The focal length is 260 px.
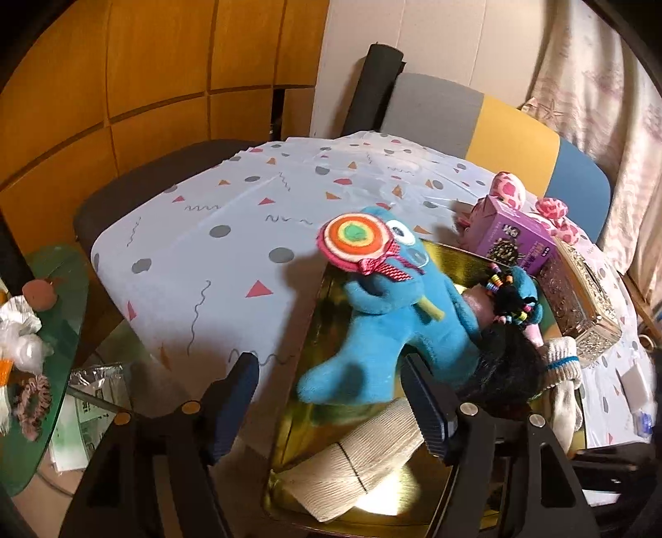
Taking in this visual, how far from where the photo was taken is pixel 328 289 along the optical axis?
0.218 metres

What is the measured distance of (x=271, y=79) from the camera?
81.6 cm

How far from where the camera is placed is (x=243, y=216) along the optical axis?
35.3 centimetres

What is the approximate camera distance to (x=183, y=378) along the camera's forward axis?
185 millimetres

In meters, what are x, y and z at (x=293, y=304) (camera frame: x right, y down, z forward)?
(-0.035, 0.015, 0.253)

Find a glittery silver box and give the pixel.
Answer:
[579,298]

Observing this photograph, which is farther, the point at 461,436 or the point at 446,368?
the point at 446,368

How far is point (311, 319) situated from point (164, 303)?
0.170 meters

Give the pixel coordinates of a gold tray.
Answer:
(319, 327)

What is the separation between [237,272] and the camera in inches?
10.77

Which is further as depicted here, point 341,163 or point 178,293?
point 341,163

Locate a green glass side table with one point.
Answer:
(65,314)

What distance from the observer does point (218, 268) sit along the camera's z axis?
0.274 metres

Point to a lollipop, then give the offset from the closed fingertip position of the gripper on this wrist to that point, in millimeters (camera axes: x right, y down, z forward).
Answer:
(354, 237), offset (20, -74, 60)

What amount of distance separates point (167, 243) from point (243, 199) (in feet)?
0.490

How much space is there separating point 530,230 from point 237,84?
3.408 feet

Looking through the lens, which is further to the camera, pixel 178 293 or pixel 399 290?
pixel 178 293

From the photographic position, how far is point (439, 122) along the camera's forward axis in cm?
79.2

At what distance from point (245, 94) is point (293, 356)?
104.6 centimetres

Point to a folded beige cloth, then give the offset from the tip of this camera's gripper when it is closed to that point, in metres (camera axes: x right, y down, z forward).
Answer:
(364, 455), offset (0.023, 0.073, 0.007)

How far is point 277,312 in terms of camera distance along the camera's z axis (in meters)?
0.243

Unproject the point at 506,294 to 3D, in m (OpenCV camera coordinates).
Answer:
(0.172, 0.006, 0.204)

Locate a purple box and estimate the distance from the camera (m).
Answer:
(513, 240), 0.270 m
